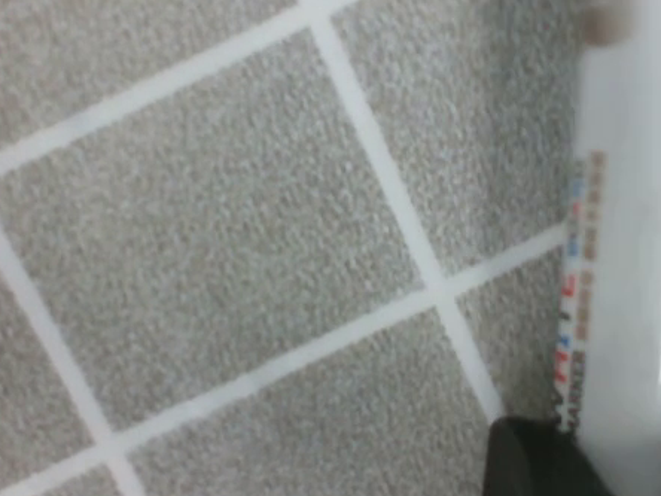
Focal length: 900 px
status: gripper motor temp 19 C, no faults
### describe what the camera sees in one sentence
A blurry close-up of a white marker with printed lettering along the right edge, over a speckled grey surface with a grid of white lines, and a dark shape at the bottom right.

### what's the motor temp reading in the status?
19 C

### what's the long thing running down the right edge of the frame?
A white marker.

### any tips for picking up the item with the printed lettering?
Grip across its narrow width, gently.

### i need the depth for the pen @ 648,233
0.101 m

